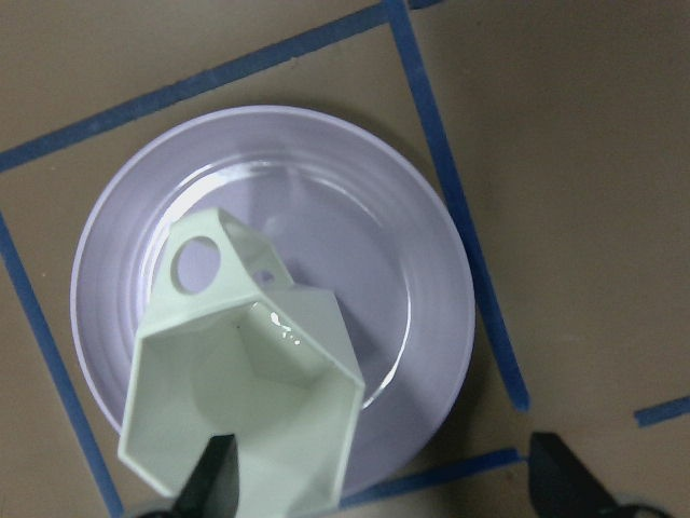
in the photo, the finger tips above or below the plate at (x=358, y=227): Below.
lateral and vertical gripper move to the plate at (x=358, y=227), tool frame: Left 0.007 metres, up 0.064 metres.
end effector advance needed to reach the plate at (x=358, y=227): 0.103 metres.
